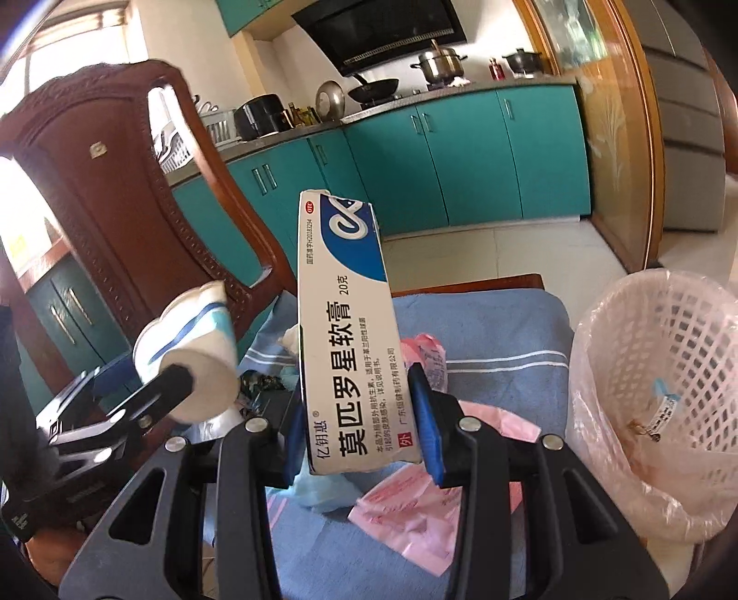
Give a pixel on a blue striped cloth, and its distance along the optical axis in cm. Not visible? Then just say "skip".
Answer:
column 498, row 351, 26.9 centimetres
